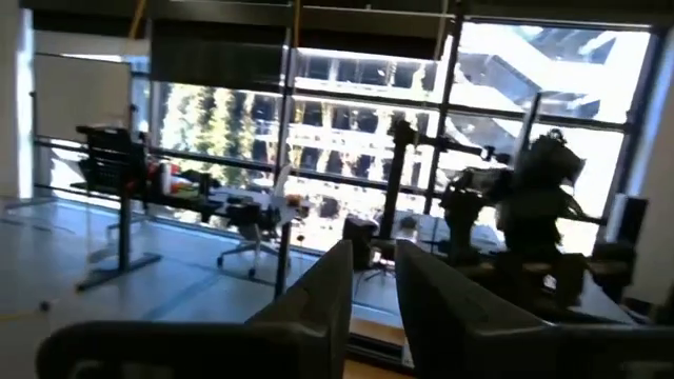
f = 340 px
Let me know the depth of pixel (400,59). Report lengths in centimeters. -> 332.6 centimeters
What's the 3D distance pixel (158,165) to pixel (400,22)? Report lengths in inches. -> 97.1 inches
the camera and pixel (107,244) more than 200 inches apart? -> no
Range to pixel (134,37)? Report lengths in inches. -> 140.7 inches
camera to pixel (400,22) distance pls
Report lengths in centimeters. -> 319.6 centimeters
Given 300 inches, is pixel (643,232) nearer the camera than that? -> yes
